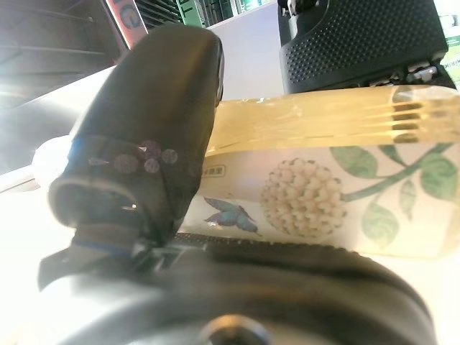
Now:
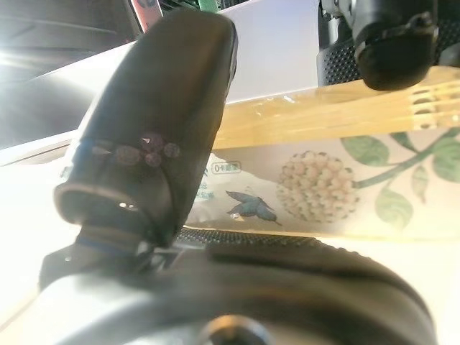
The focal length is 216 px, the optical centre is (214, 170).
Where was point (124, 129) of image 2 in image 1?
moved
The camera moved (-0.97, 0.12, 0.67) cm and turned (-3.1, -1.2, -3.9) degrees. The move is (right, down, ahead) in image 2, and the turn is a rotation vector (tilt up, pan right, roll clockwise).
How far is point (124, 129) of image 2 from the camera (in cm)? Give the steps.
Match in image 1: it moved, so can't triangulate
Depth by eye ≈ 5.5 cm
